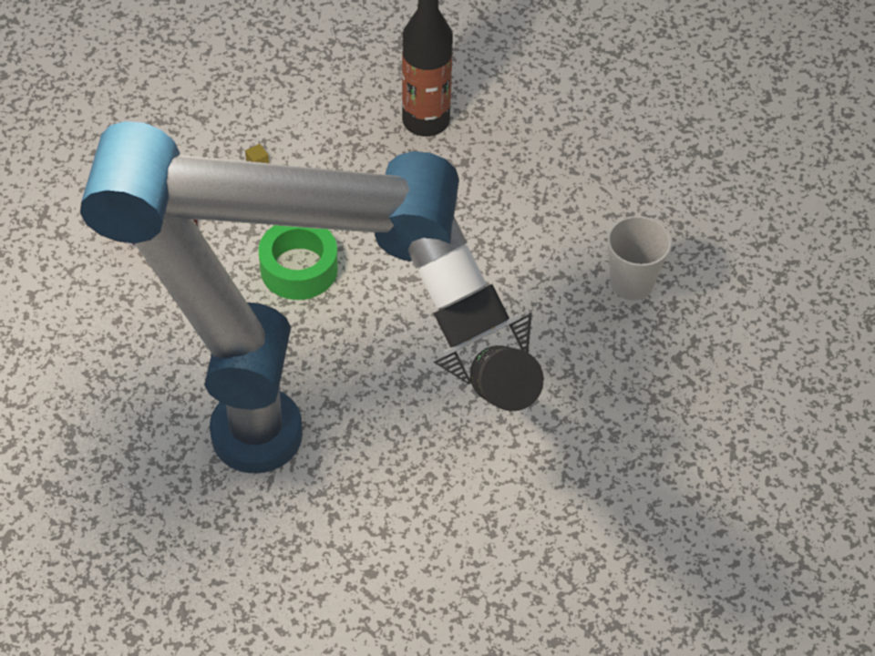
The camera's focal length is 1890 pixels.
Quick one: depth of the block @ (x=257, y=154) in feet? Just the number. 9.5
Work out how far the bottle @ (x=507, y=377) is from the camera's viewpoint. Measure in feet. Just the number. 7.5
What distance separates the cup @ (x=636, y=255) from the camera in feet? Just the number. 9.2
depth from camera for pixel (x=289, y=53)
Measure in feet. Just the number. 10.0
